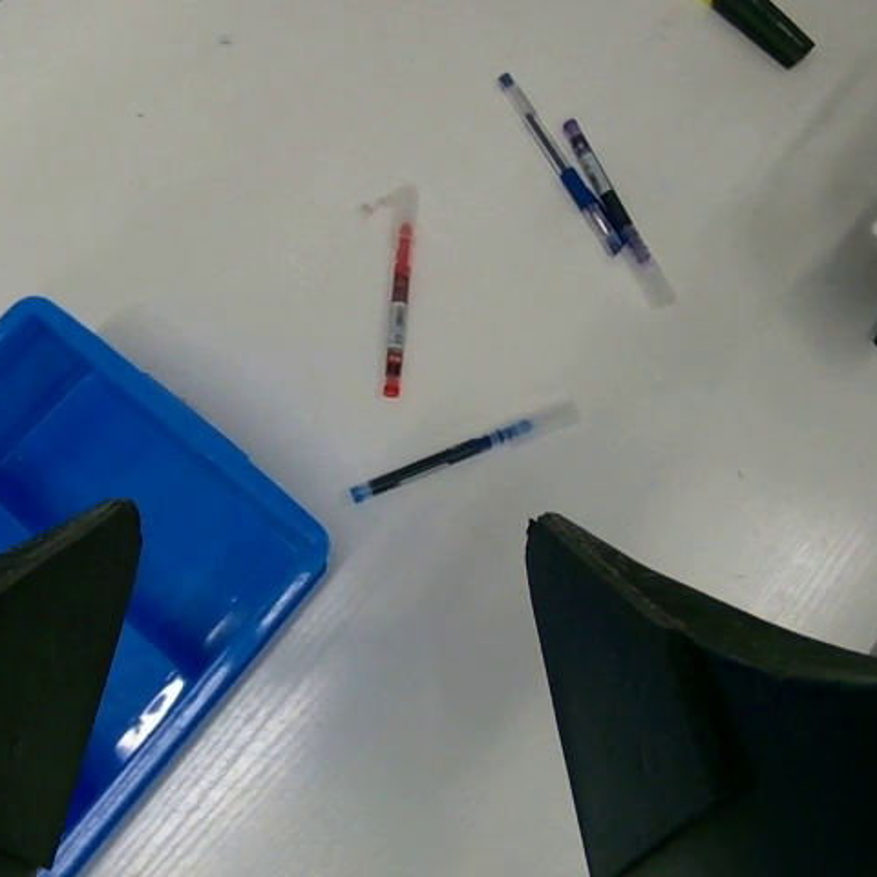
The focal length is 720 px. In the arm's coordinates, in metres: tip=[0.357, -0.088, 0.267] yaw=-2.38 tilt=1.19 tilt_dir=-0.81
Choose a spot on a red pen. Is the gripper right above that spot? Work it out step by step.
Red pen: at (404, 196)
Spot straight below the gripper: (353, 615)
Offset right in the image ≈ 0.031 m
Offset up in the image ≈ 0.263 m
Image right, in the arm's axes = (cos(yaw), sin(yaw)) = (cos(-2.38), sin(-2.38)) = (-0.724, -0.690)
Image up, in the arm's axes = (-sin(yaw), cos(yaw)) = (0.690, -0.724)
Move = offset right × image right + offset up × image up = 0.031 × (-0.724, -0.690) + 0.263 × (0.690, -0.724) = (0.159, -0.212) m
Goal = tip + move = (0.357, -0.088) + (0.159, -0.212) = (0.516, -0.300) m
Distance to move = √(0.159² + (-0.212)²) = 0.265 m
Lined up (within 0.02 m)? 0.265 ≥ 0.02, so no
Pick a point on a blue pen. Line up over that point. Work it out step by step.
Blue pen: at (596, 218)
Spot straight below the gripper: (353, 615)
Offset right in the image ≈ 0.153 m
Offset up in the image ≈ 0.246 m
Image right, in the arm's axes = (cos(yaw), sin(yaw)) = (cos(-2.38), sin(-2.38)) = (-0.724, -0.690)
Image up, in the arm's axes = (-sin(yaw), cos(yaw)) = (0.690, -0.724)
Move = offset right × image right + offset up × image up = 0.153 × (-0.724, -0.690) + 0.246 × (0.690, -0.724) = (0.059, -0.284) m
Goal = tip + move = (0.357, -0.088) + (0.059, -0.284) = (0.416, -0.372) m
Distance to move = √(0.059² + (-0.284)²) = 0.290 m
Already lined up (within 0.02 m)? 0.290 ≥ 0.02, so no
